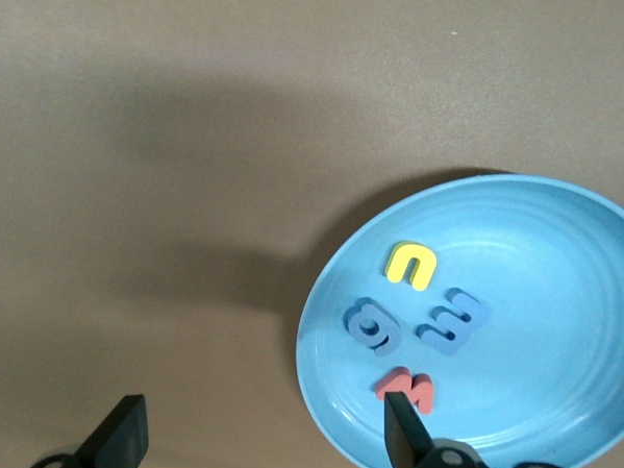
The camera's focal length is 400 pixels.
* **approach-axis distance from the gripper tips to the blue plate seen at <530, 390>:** 0.07m.
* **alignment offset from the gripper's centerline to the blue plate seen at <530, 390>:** Right: 0.16m, then down: 0.03m.
